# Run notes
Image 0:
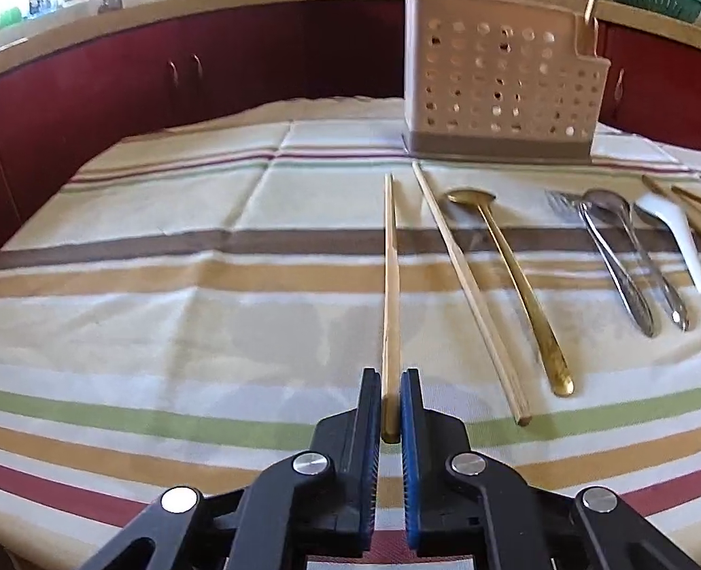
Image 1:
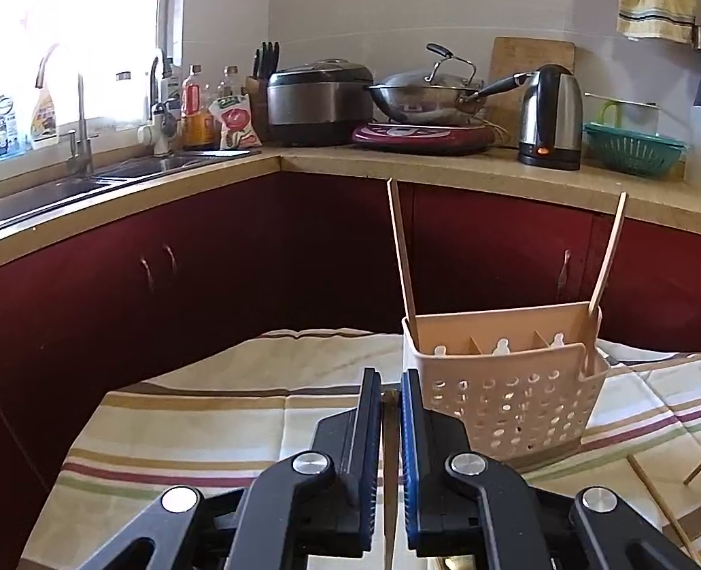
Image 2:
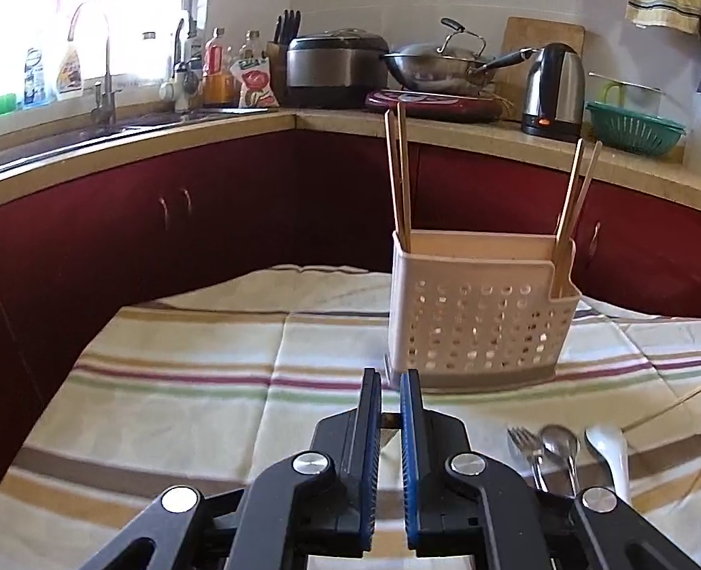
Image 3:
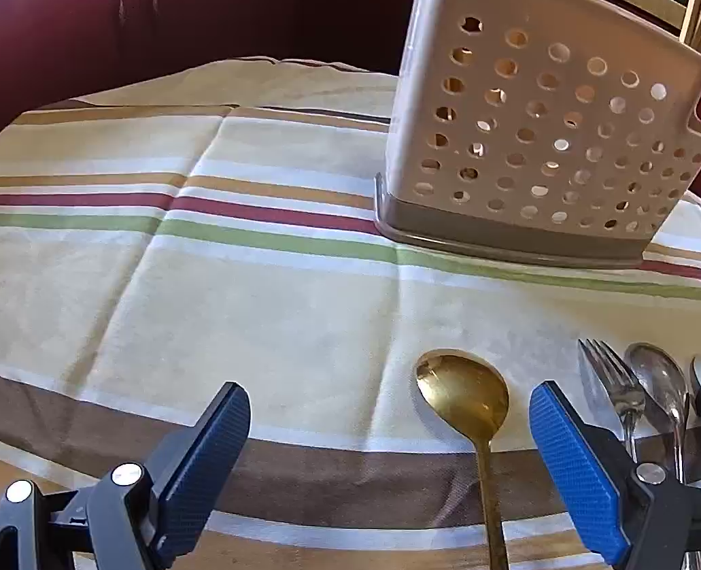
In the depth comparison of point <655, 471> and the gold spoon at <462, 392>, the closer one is point <655, 471>.
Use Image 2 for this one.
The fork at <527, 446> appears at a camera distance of 32.3 centimeters.
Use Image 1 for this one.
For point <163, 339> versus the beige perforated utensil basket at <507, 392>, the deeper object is point <163, 339>.
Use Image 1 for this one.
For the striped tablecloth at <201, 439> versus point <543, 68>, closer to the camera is the striped tablecloth at <201, 439>.
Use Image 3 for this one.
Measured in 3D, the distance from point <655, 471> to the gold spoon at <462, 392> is 9.5 centimeters.
